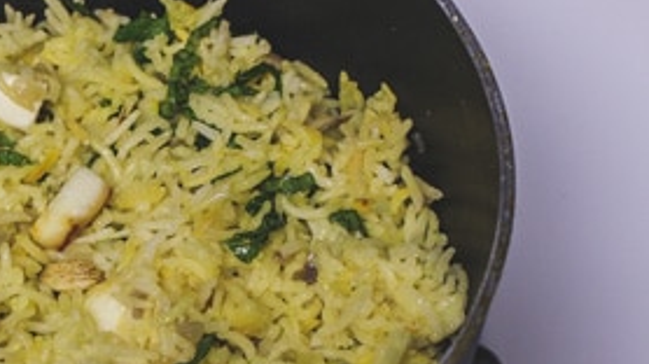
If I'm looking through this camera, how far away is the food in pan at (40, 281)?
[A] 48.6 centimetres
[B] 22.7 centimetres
[A] 48.6 centimetres
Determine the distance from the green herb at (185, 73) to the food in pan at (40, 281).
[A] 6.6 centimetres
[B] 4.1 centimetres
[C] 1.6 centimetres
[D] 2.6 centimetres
[A] 6.6 centimetres
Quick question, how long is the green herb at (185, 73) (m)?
0.026 metres
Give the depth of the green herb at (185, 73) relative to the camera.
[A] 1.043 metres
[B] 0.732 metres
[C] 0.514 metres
[C] 0.514 metres
